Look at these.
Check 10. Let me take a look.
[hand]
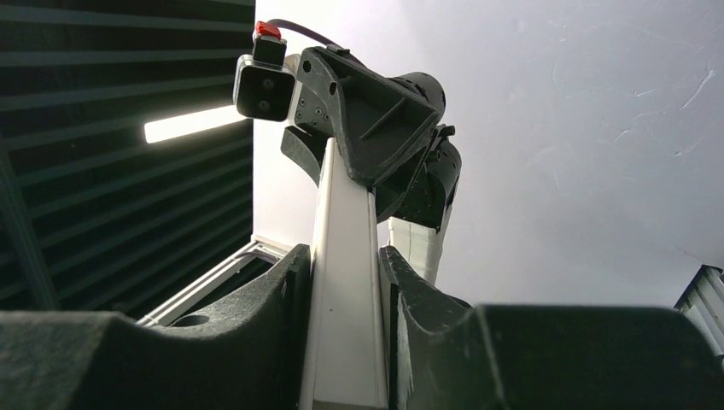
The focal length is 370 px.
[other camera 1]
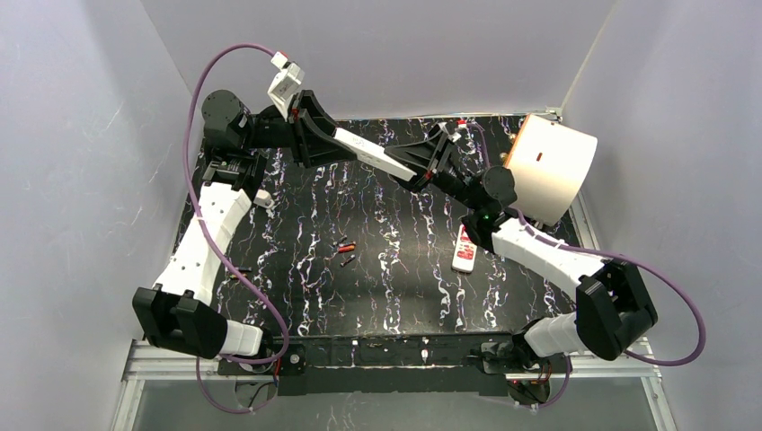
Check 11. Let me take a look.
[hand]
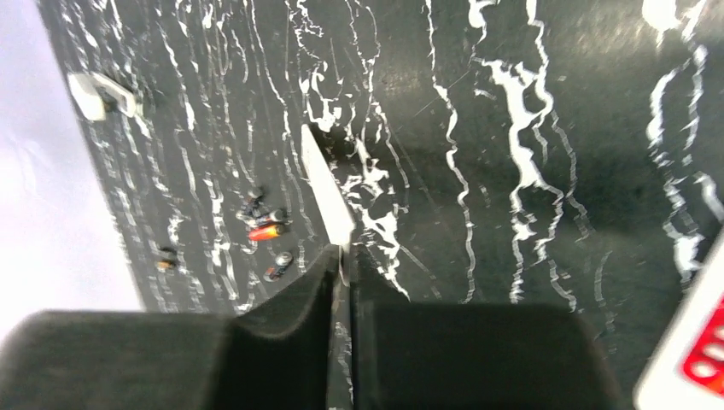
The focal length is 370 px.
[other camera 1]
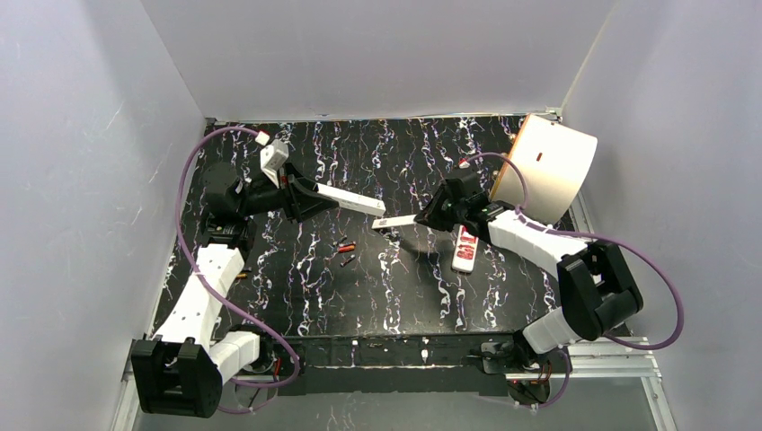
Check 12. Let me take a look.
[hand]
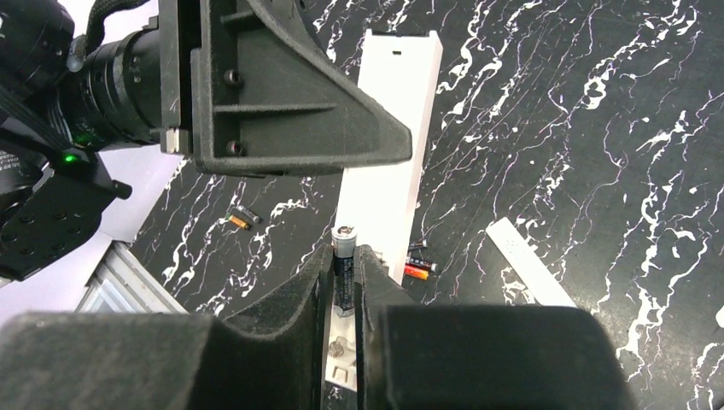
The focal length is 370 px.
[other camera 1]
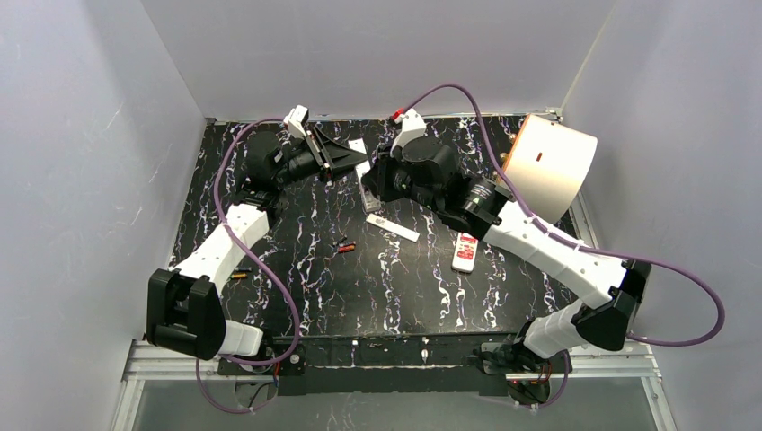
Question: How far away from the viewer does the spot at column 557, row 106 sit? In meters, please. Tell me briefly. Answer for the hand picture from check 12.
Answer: 0.45 m or so.

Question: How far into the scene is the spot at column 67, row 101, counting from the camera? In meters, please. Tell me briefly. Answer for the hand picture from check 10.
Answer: Somewhere near 1.82 m.

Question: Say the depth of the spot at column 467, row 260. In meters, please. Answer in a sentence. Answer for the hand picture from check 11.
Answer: The depth is 0.22 m.

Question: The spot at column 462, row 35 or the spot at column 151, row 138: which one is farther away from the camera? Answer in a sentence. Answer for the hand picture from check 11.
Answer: The spot at column 151, row 138 lies farther out.

